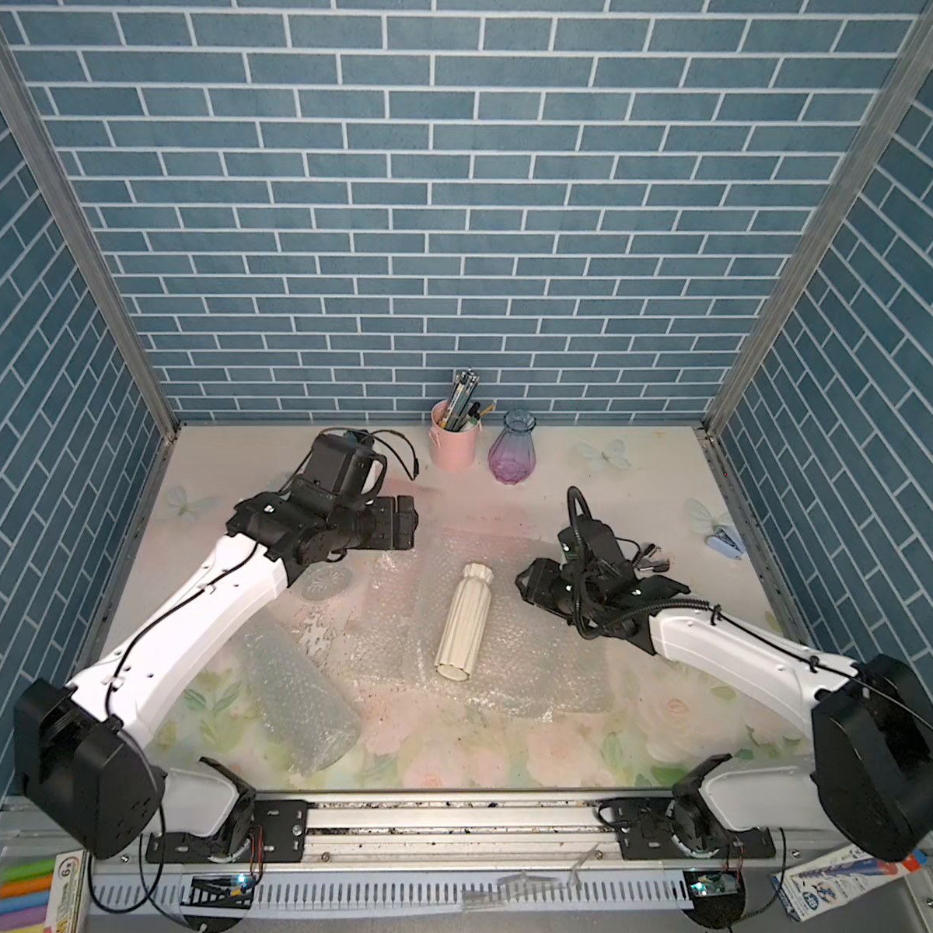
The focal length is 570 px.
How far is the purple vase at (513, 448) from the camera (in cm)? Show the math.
Actual span ≈ 15.1 cm
Edges: (513, 409), (513, 486)
Span in the image = 486 - 409 = 77 px
Depth = focal length × actual span / span in the image = 570 × 15.1 / 77 = 111.8 cm
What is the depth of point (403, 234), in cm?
94.2
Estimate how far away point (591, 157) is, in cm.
85.5
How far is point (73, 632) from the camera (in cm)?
93.5
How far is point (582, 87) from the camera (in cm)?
78.6
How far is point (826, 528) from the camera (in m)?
0.932
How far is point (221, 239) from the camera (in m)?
0.951
